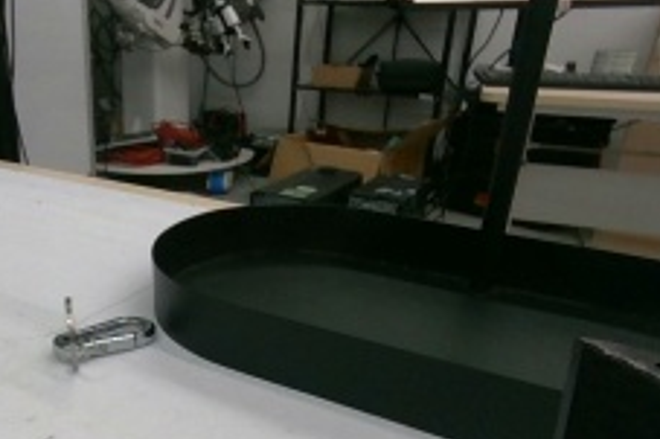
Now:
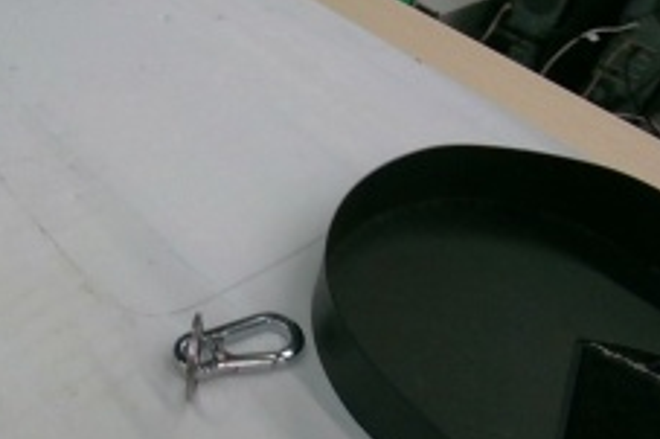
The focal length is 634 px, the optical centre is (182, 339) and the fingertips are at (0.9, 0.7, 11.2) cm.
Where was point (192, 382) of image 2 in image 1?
[73, 365]
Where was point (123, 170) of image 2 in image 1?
out of view
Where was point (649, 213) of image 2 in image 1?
[367, 226]
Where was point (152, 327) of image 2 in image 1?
[32, 344]
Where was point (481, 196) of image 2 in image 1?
[258, 246]
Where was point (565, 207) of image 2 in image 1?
[316, 241]
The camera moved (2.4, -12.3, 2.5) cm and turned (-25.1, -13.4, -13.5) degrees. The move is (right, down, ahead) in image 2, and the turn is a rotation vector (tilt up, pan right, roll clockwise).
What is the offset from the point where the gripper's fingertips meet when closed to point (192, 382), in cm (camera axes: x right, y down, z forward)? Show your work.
Same point in image 1: (73, 365)
Lens distortion: small
With the camera's turn undone = (73, 365) rotated by (25.1, 13.4, 13.5) degrees = (252, 65)
Parallax in y = 65 − 382 = -317 px
Pixels from centre = 65 − 339 = -274 px
Depth = (focal length × move down − pixels from centre × move ahead) / parallax = (634 × (-12.3) − (-274) × 2.5) / (-317) = (-7798.2 − (-685)) / (-317) = -7113.2 / (-317) = 22.4 cm
Right of the camera = (x − centre x) × depth / focal length = (192 − 182) × 22.4 / 634 = 0.4 cm
Down from the camera = (y − centre y) × depth / focal length = (382 − 339) × 22.4 / 634 = 1.5 cm
Offset = (right, down, depth) − fingertips = (0.4, 1.5, 22.4) − (0.9, 0.7, 11.2) = (-0.5, 0.8, 11.2) cm
Would closing now pinch that exact spot? no
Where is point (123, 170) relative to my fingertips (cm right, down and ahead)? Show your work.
Same point in image 1: out of view, so can't triangulate
Estimated depth ≈ 29.3 cm
Right of the camera = (x − centre x) × depth / focal length = (123 − 182) × 29.3 / 634 = -2.7 cm
Down from the camera = (y − centre y) × depth / focal length = (170 − 339) × 29.3 / 634 = -7.8 cm
Offset = (right, down, depth) − fingertips = (-2.7, -7.8, 29.3) − (0.9, 0.7, 11.2) = (-3.6, -8.5, 18.1) cm
Would closing now pinch that exact spot? no
